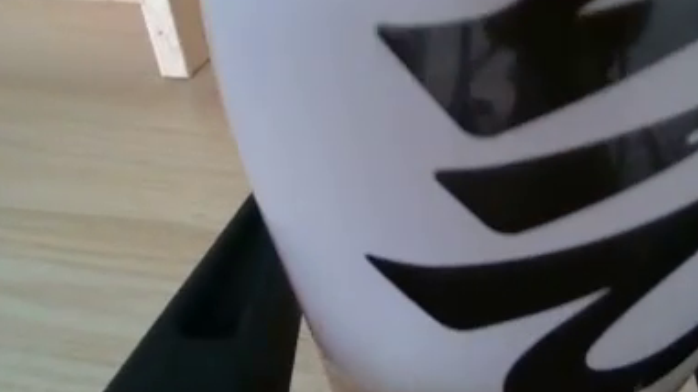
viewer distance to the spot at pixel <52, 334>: 24 centimeters.
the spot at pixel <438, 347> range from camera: 7 centimeters.
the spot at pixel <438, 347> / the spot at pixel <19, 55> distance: 43 centimeters.
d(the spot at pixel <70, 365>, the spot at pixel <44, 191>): 11 centimeters.
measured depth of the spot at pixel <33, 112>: 36 centimeters.
